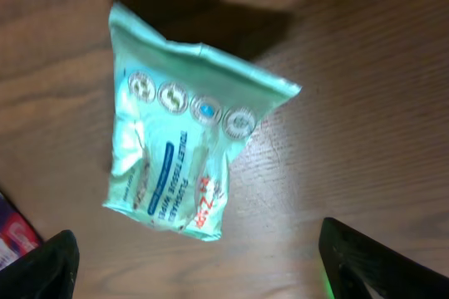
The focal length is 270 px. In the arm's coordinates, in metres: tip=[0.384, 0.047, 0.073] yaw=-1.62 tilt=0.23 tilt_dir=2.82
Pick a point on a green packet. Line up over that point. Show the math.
Green packet: pixel (218, 83)
Going straight down, the gripper lands at: (200, 121)
Gap right in the picture ≈ 0.008 m
Gap up in the picture ≈ 0.037 m
Picture right, in the arm's axes = (cos(yaw), sin(yaw)) = (cos(-1.62), sin(-1.62)) = (-0.049, -0.999)
Picture up, in the arm's axes = (-sin(yaw), cos(yaw)) = (0.999, -0.049)
Move = gap right * picture right + gap up * picture up = 0.008 * (-0.049, -0.999) + 0.037 * (0.999, -0.049) = (0.037, -0.010) m
Goal = tip + move = (0.384, 0.047) + (0.037, -0.010) = (0.421, 0.037) m
Distance to move = sqrt(0.037^2 + (-0.010)^2) = 0.038 m
Lined up before moving (within 0.02 m)? 0.038 >= 0.02, so no
